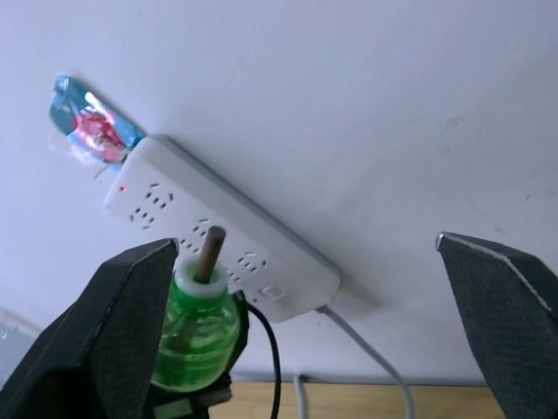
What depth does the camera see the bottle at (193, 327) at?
The camera is 6.5 inches from the bottle at (193, 327).
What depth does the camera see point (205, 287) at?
The camera is 6.4 inches from point (205, 287).
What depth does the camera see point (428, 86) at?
The camera is 6.7 inches from point (428, 86).
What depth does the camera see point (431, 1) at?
The camera is 5.8 inches from point (431, 1).
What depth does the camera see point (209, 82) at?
The camera is 8.7 inches from point (209, 82).
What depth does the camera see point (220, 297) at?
The camera is 6.6 inches from point (220, 297).
